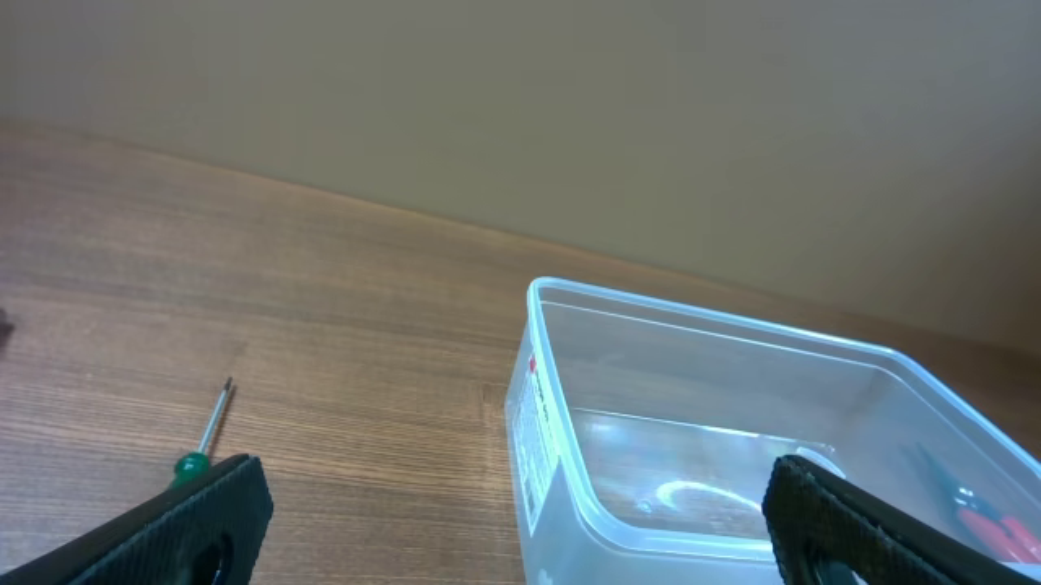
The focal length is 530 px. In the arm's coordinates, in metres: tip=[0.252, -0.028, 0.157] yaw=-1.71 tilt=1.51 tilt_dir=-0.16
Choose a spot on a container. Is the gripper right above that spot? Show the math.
Container: pixel (670, 392)
Going straight down, the gripper lands: below the picture
Error right in the picture ≈ 0.159 m
Error up in the picture ≈ 0.238 m
Picture right, in the arm's axes = (cos(yaw), sin(yaw)) = (cos(-1.71), sin(-1.71)) = (-0.139, -0.990)
Picture up, in the arm's axes = (-sin(yaw), cos(yaw)) = (0.990, -0.139)
Move = error right × picture right + error up × picture up = 0.159 × (-0.139, -0.990) + 0.238 × (0.990, -0.139) = (0.214, -0.190) m
New position = tip + move = (0.252, -0.028) + (0.214, -0.190) = (0.466, -0.218) m
Distance to move = √(0.214² + (-0.190)²) = 0.286 m
Lined up (within 0.02 m)? 0.286 ≥ 0.02, so no
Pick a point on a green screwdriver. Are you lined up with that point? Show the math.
Green screwdriver: pixel (186, 463)
Going straight down, the gripper lands: below the picture
Error right in the picture ≈ -0.120 m
Error up in the picture ≈ 0.115 m
Picture right, in the arm's axes = (cos(yaw), sin(yaw)) = (cos(-1.71), sin(-1.71)) = (-0.139, -0.990)
Picture up, in the arm's axes = (-sin(yaw), cos(yaw)) = (0.990, -0.139)
Move = error right × picture right + error up × picture up = -0.120 × (-0.139, -0.990) + 0.115 × (0.990, -0.139) = (0.131, 0.103) m
New position = tip + move = (0.252, -0.028) + (0.131, 0.103) = (0.383, 0.075) m
Distance to move = √(0.131² + 0.103²) = 0.167 m
Lined up (within 0.02 m)? 0.167 ≥ 0.02, so no
